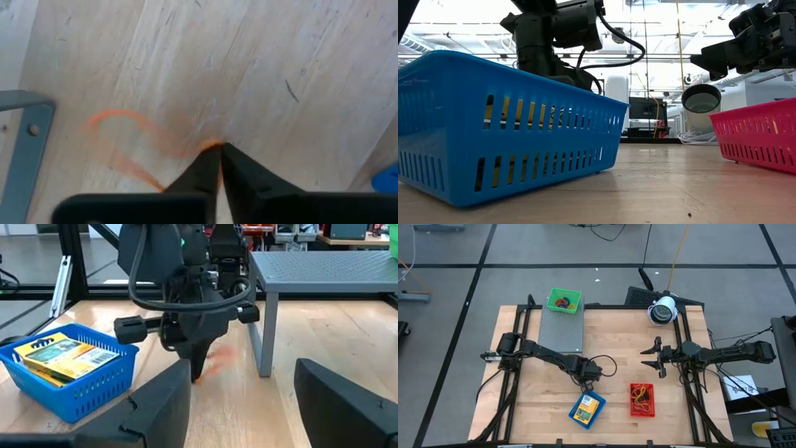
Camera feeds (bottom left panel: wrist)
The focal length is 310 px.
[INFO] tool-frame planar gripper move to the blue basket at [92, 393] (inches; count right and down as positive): [-6, 6]
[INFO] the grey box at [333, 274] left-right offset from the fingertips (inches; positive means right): 6
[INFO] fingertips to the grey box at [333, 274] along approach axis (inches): 11
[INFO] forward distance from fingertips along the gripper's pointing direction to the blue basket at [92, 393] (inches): 8
